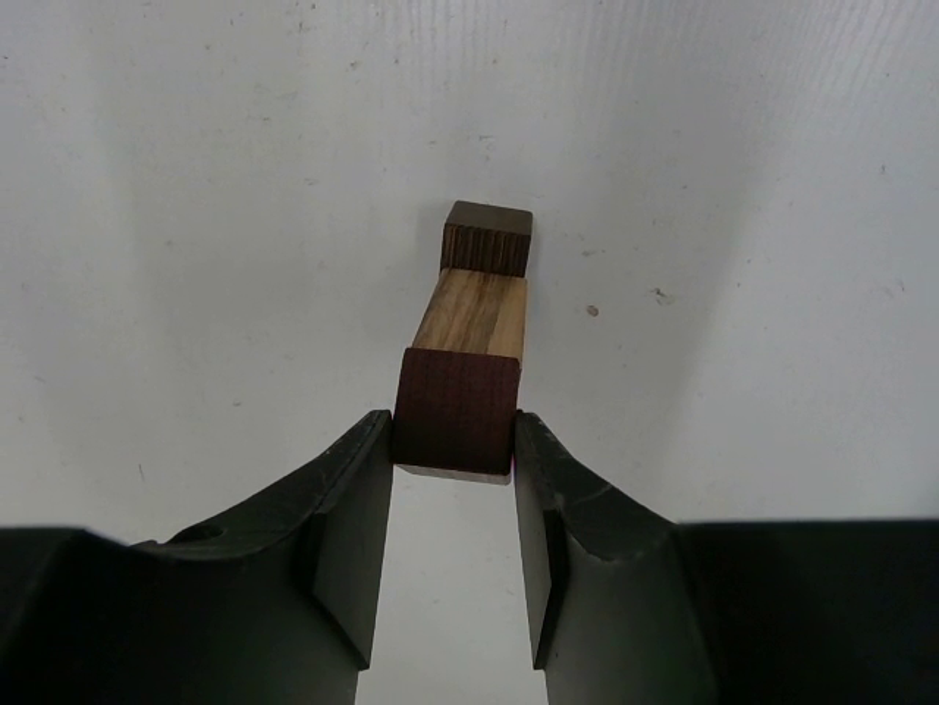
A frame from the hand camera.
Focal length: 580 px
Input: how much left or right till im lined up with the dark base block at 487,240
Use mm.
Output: 11 millimetres right
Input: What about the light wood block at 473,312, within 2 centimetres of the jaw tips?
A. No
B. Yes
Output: A
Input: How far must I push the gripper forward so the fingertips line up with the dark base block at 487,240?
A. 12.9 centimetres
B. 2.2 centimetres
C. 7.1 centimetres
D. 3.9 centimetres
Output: C
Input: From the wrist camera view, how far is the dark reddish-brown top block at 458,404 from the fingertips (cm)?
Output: 0.7 centimetres
